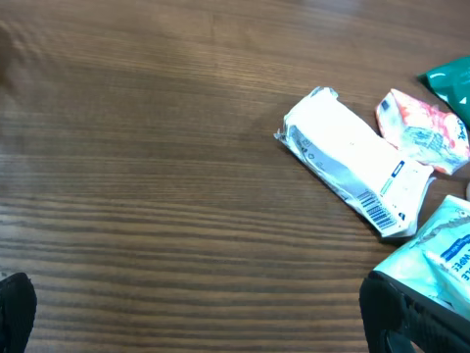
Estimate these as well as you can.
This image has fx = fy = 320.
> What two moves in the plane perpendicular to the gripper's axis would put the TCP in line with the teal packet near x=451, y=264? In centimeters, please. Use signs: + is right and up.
[15.2, -5.8]
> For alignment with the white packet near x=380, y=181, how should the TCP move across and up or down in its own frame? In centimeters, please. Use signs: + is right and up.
[13.5, -3.4]
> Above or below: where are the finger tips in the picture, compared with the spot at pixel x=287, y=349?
above
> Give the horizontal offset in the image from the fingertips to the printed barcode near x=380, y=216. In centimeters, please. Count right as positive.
13.2
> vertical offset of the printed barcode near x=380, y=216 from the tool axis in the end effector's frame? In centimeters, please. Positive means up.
-5.5
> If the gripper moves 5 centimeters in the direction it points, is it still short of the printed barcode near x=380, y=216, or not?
yes
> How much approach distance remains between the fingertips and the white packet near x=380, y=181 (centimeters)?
13.9
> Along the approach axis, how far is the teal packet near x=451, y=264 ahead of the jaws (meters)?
0.077
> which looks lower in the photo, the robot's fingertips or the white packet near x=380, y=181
the robot's fingertips
